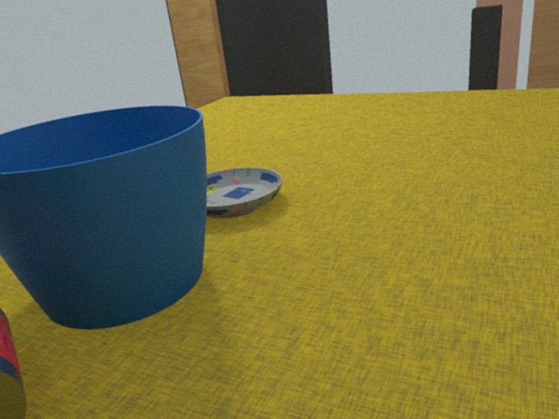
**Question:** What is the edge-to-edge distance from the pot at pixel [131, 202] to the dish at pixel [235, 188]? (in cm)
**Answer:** 3.5

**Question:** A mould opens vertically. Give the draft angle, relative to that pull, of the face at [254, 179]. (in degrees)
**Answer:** 44

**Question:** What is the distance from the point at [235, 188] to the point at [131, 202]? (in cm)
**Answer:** 25.2

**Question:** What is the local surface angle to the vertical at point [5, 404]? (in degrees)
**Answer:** 0

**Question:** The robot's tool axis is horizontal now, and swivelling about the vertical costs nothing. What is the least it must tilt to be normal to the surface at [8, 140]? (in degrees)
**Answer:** 4

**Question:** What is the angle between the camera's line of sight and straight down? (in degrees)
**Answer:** 67

